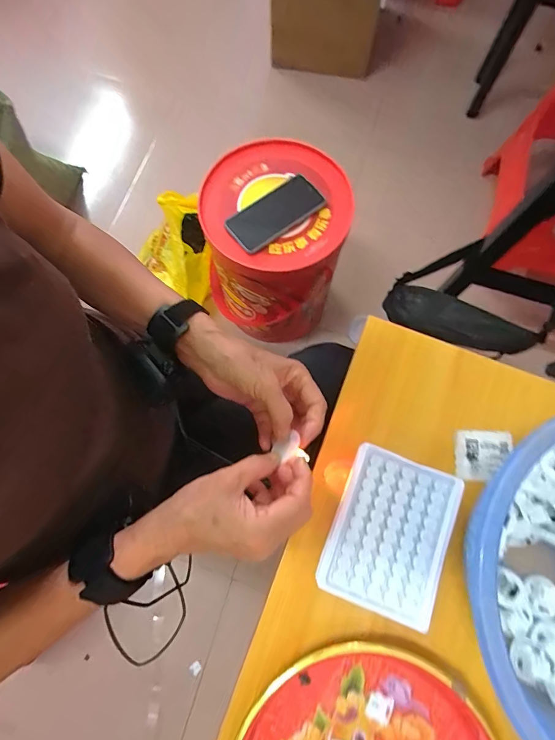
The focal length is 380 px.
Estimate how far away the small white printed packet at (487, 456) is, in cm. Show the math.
Edge pixels: (454, 448), (512, 448)
Actual span across the view ~ 5.8 cm
Span in pixels = 512 - 454 = 58 px
Distance = focal length * actual span / span in pixels = 380 * 5.8 / 58 = 38.0 cm
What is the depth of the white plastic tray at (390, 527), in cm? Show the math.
Edge pixels: (418, 463), (367, 610)
Actual span across the view ~ 14.1 cm
Span in pixels = sqrt((418 - 367)**2 + (610 - 463)**2) = 156 px
Distance = focal length * actual span / span in pixels = 380 * 14.1 / 156 = 34.3 cm
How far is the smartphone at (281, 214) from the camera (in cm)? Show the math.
Edge pixels: (234, 240), (315, 187)
Actual span across the view ~ 15.7 cm
Span in pixels = sqrt((315 - 234)**2 + (240 - 187)**2) = 97 px
Distance = focal length * actual span / span in pixels = 380 * 15.7 / 97 = 61.5 cm
